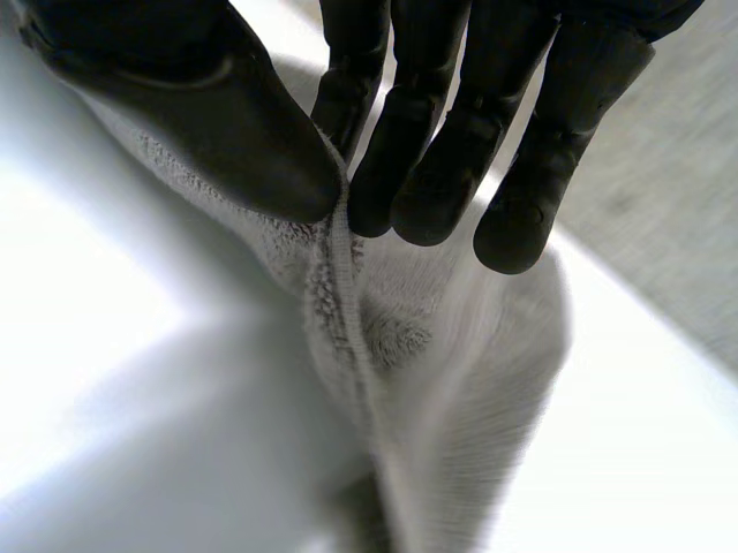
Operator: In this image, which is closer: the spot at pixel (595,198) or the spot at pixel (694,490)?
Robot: The spot at pixel (694,490)
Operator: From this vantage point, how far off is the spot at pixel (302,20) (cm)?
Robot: 74.4 cm
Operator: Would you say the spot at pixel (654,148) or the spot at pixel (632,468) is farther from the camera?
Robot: The spot at pixel (654,148)
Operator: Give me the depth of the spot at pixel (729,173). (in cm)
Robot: 49.6 cm
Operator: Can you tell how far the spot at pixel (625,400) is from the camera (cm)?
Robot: 39.2 cm
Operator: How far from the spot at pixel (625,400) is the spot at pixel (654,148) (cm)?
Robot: 31.5 cm
